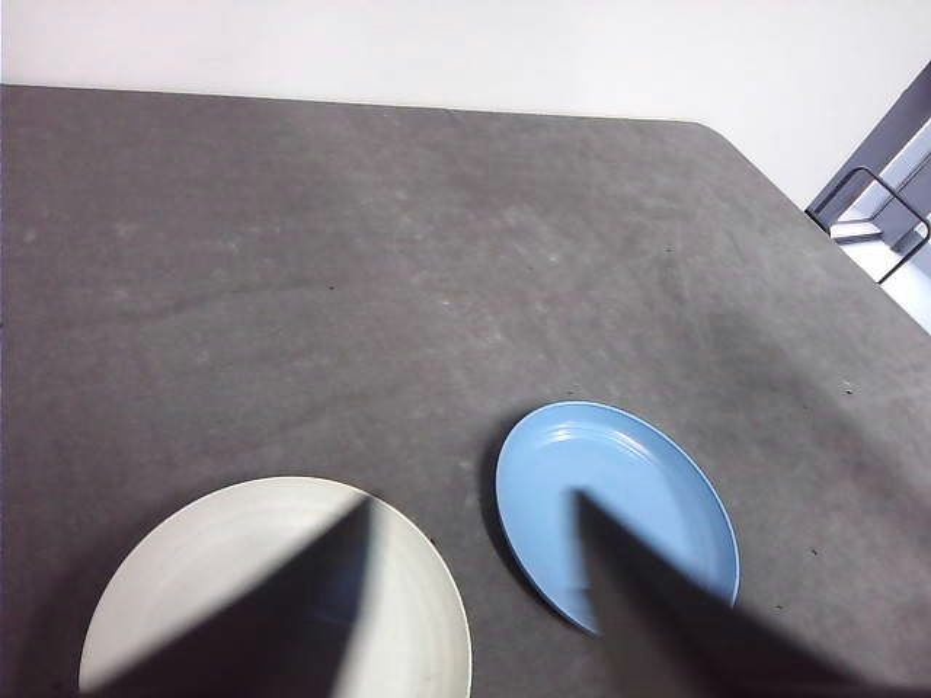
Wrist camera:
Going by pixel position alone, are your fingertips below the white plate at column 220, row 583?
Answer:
No
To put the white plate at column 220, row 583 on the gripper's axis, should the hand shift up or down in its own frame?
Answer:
Down
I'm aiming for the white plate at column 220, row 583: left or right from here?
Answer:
Left
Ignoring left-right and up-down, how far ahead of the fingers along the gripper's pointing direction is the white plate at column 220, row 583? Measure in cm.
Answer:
21.0 cm
